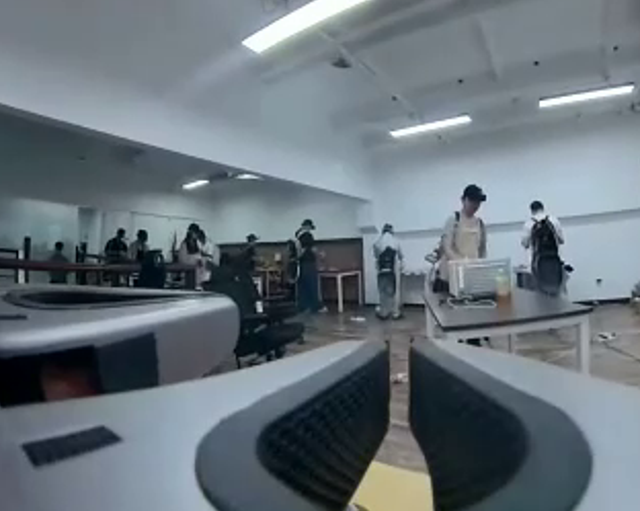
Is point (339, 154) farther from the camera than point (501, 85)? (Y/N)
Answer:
Y
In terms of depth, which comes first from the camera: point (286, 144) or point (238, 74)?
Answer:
Point (238, 74)
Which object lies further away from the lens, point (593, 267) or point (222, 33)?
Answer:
Point (593, 267)
